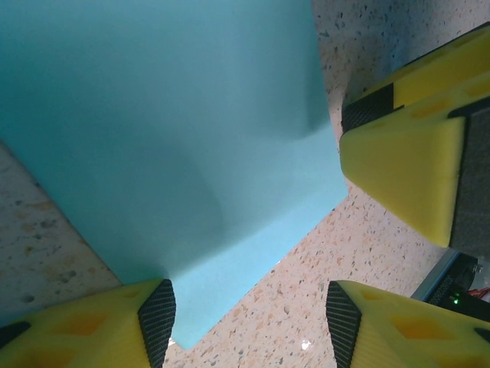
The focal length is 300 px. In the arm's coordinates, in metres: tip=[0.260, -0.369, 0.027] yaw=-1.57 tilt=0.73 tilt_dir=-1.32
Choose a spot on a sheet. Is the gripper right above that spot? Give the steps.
Sheet: at (153, 115)
Spot straight below the gripper: (218, 270)
Error right in the picture ≈ -0.018 m
Error up in the picture ≈ 0.055 m
Picture right, in the arm's axes = (cos(yaw), sin(yaw)) = (cos(-1.57), sin(-1.57)) = (0.001, -1.000)
Picture up, in the arm's axes = (-sin(yaw), cos(yaw)) = (1.000, 0.001)
Move = error right × picture right + error up × picture up = -0.018 × (0.001, -1.000) + 0.055 × (1.000, 0.001) = (0.055, 0.018) m
Target = tip + move = (0.260, -0.369) + (0.055, 0.018) = (0.315, -0.351) m
Distance to move = √(0.055² + 0.018²) = 0.058 m
Lined up (within 0.02 m)? 0.058 ≥ 0.02, so no
